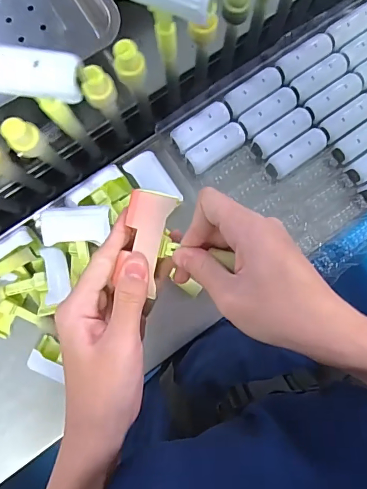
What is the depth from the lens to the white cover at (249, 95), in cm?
52.0
